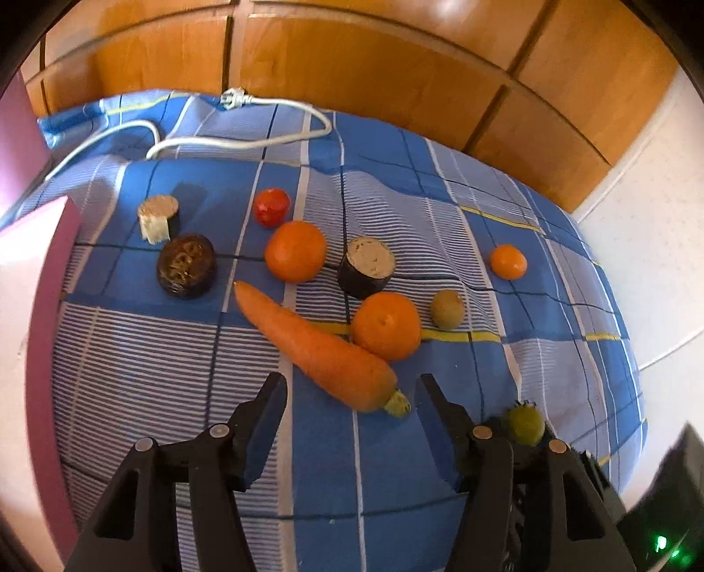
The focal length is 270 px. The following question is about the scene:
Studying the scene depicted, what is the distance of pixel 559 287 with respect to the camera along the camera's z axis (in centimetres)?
26.3

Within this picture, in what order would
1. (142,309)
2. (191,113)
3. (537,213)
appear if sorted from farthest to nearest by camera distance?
(537,213) > (191,113) > (142,309)

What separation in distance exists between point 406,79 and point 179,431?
439 millimetres

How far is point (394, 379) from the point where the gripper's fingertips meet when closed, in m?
0.02

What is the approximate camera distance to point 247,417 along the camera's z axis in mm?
81

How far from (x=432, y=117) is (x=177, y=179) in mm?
355

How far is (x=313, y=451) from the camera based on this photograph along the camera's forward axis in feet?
0.40

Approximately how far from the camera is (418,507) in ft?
0.38

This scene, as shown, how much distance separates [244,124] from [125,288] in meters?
0.21

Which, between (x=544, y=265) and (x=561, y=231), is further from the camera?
(x=561, y=231)

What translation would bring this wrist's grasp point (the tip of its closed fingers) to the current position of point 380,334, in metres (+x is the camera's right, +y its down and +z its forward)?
(0.016, -0.020, 0.011)

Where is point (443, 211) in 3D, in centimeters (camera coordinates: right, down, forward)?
(9.5, -9.7, 25.2)

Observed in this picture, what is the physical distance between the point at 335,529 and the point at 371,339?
4.13 inches

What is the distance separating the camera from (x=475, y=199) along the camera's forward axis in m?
0.29

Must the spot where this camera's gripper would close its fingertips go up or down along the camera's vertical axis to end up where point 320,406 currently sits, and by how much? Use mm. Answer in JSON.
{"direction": "down", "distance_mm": 19}

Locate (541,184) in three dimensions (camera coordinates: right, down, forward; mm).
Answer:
(400, -255, 415)

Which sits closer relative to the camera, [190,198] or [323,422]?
[323,422]

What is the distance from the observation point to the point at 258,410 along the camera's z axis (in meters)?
0.09

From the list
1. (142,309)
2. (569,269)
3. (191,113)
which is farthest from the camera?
(569,269)

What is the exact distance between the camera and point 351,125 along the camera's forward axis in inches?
11.17

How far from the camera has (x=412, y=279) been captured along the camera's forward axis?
7.80 inches

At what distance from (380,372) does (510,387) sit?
0.12m

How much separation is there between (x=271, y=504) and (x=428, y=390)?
94 mm

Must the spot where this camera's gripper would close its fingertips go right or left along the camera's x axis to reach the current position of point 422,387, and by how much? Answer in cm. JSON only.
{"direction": "right", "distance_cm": 3.0}

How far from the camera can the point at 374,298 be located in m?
0.15

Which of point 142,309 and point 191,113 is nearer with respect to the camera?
point 142,309

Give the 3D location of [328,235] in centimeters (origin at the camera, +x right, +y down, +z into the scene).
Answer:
(-1.6, -5.3, 19.8)
